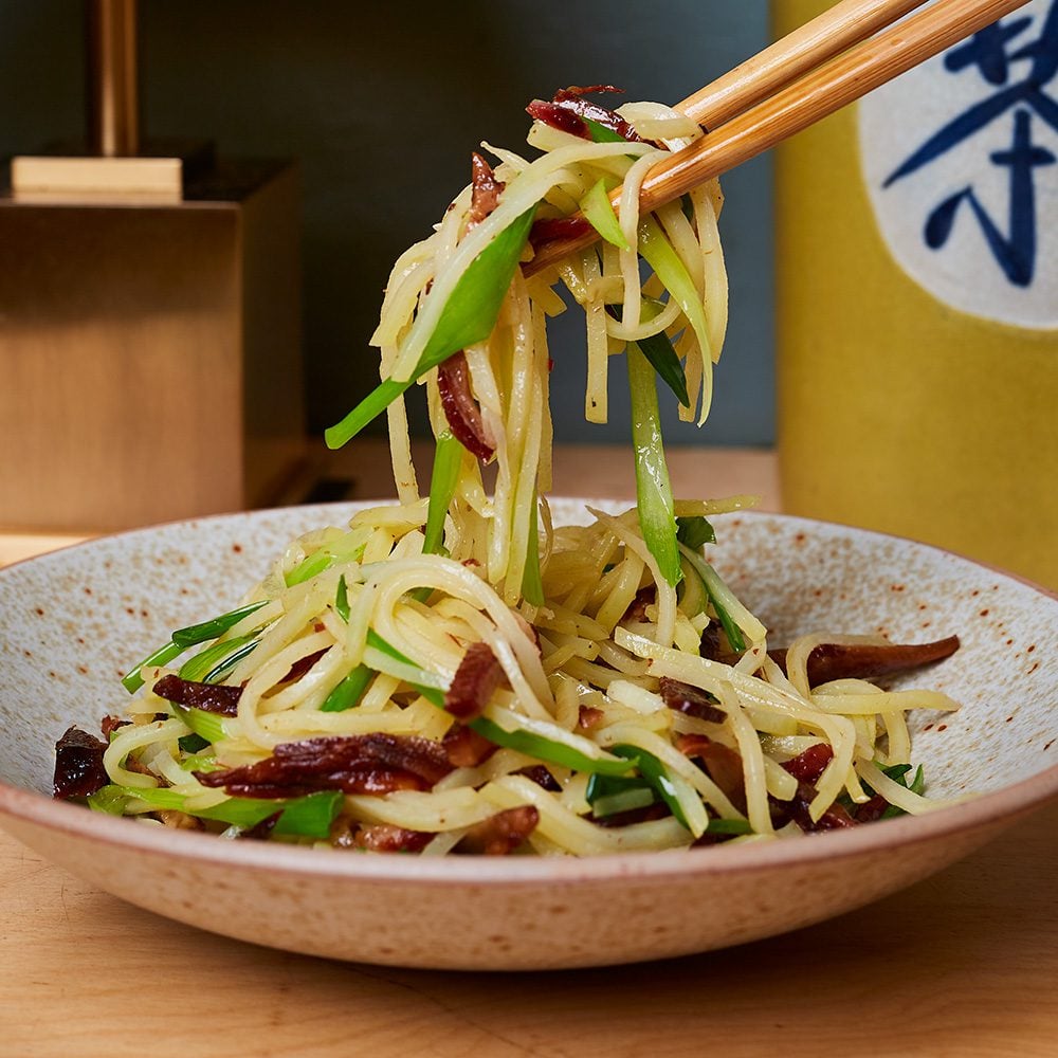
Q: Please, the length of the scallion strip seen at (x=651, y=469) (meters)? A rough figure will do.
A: 0.05
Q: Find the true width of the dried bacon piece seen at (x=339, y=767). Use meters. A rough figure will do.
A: 0.01
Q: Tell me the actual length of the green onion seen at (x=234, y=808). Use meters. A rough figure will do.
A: 0.04
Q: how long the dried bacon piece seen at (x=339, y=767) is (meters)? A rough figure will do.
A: 0.05
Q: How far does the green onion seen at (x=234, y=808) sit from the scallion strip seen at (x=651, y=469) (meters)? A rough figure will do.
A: 0.11
